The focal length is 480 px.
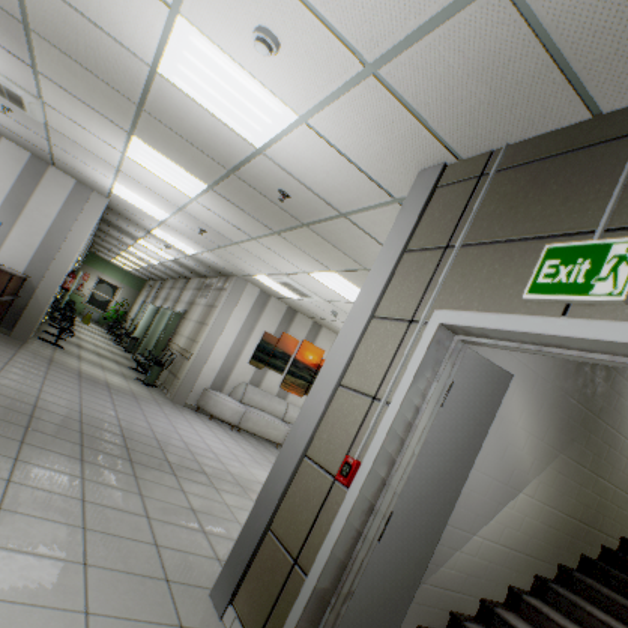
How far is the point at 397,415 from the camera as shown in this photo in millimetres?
2386

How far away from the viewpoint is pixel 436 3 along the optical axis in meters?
2.31

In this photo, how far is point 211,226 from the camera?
850 cm

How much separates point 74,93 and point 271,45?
3661 millimetres

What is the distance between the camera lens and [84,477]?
4285mm

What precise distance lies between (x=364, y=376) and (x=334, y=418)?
12.9 inches

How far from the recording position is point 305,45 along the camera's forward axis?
3.07 m

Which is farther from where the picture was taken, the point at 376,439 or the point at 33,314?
the point at 33,314

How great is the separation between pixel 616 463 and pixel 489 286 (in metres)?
3.59

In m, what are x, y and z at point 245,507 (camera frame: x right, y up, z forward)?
(-0.77, -2.25, 5.46)

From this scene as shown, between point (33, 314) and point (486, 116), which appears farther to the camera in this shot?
point (33, 314)

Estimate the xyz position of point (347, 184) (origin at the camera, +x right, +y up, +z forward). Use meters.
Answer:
(0.33, 1.12, 4.43)

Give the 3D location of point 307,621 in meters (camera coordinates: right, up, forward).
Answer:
(-0.03, -1.52, 2.23)

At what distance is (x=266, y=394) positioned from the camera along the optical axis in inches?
478

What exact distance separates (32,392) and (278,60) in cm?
522

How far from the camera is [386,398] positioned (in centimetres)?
258

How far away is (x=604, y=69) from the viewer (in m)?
2.10

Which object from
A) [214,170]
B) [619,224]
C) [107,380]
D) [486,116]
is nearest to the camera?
[619,224]

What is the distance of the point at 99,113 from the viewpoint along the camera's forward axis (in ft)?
20.0

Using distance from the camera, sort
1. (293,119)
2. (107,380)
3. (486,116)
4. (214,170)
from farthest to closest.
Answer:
(107,380)
(214,170)
(293,119)
(486,116)

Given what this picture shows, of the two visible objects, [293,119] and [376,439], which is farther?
[293,119]

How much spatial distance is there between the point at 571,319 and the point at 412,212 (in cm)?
177

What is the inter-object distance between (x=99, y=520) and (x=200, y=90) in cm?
342
